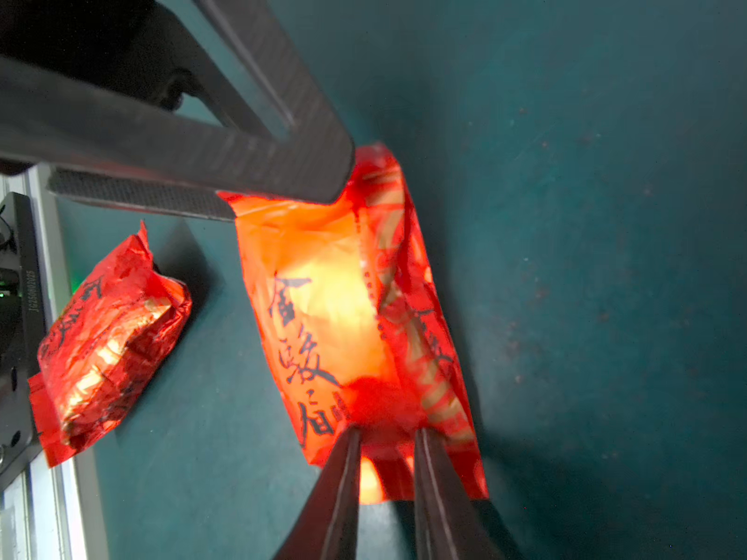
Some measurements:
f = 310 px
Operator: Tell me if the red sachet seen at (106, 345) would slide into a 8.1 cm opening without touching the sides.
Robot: yep
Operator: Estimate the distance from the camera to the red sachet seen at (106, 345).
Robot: 13.8 cm
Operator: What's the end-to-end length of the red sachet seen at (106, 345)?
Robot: 8.9 cm
